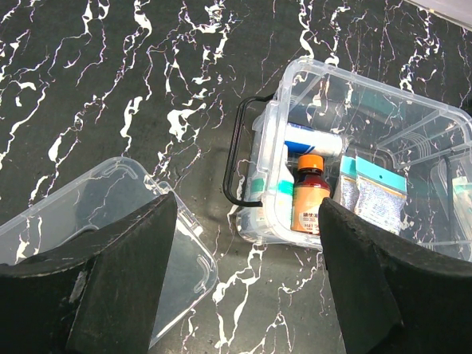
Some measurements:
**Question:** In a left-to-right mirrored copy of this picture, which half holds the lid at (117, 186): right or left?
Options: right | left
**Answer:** right

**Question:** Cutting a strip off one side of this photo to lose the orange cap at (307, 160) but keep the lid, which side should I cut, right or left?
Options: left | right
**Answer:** right

